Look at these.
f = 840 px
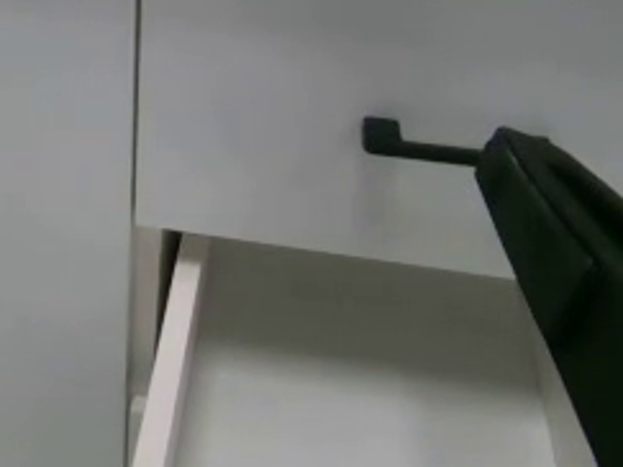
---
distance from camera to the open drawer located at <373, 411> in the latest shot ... 28 inches.
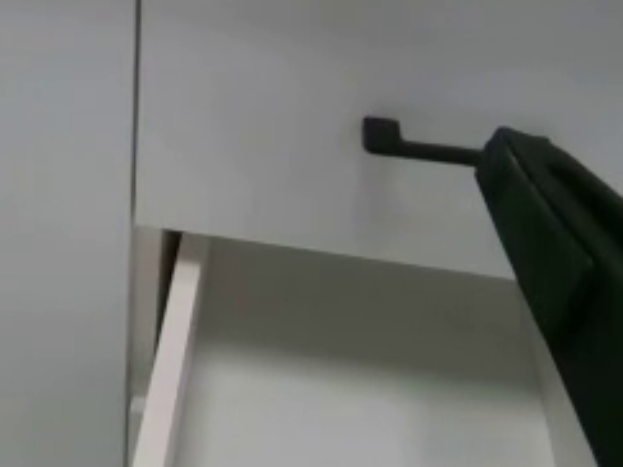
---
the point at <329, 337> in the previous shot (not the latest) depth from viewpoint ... 29 inches.
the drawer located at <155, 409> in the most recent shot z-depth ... 20 inches.
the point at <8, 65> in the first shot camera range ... 19 inches.
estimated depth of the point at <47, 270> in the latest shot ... 23 inches.
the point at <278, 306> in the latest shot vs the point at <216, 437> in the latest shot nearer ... The point at <216, 437> in the latest shot.
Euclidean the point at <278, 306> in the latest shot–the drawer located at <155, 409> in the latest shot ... 10 inches.
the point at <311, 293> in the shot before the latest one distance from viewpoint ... 30 inches.
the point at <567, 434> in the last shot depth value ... 27 inches.
